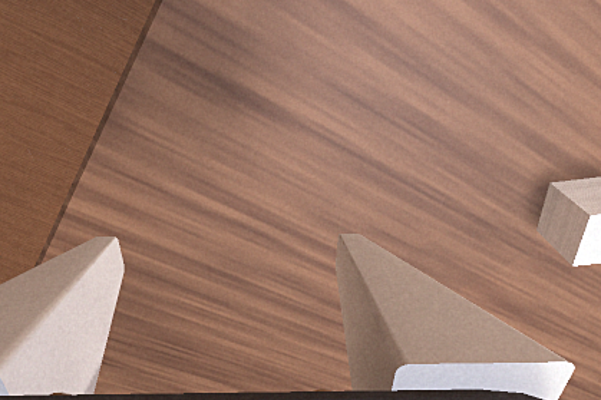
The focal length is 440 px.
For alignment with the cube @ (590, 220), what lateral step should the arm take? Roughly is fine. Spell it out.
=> right thirteen centimetres
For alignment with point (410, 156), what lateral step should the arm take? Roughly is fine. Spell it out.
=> right six centimetres
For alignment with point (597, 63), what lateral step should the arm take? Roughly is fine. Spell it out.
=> right thirteen centimetres
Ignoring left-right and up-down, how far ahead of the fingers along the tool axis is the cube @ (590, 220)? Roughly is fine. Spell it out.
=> four centimetres
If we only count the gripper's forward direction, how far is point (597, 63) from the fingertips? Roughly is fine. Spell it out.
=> six centimetres
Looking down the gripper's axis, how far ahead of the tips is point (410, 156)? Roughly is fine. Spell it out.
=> six centimetres
